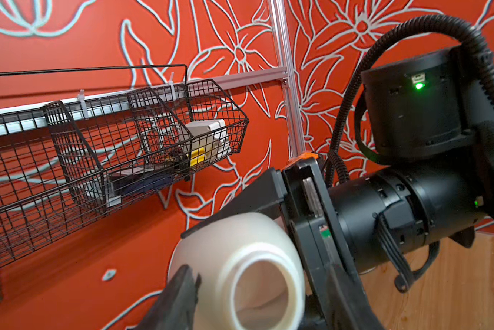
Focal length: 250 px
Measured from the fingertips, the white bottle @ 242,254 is 1.6 cm away.
